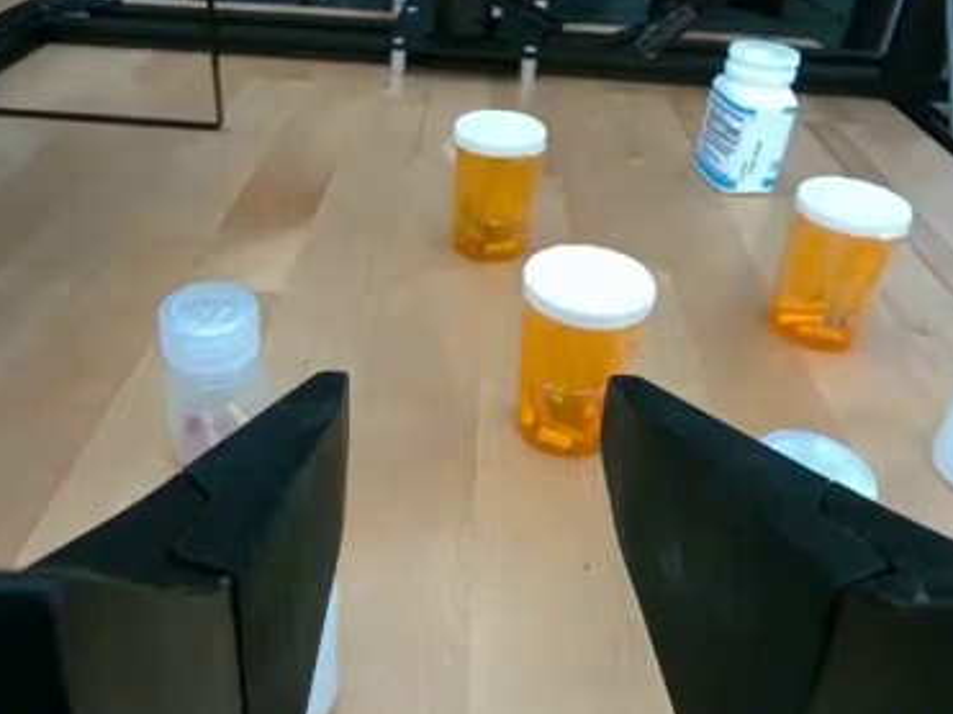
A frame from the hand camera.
Query: Before I do anything, I need to know how wide the white bottle seen at (748, 106) is. (in m)
Result: 0.049
Query: Measure the white bottle seen at (748, 106) for me, longest side. (in m)
Result: 0.090
Query: Which is farther out, the white bottle seen at (748, 106) or the orange bottle seen at (851, 214)?
Result: white bottle
Query: What's the span of the orange bottle seen at (851, 214) along its longest direction? (in m)
Result: 0.075
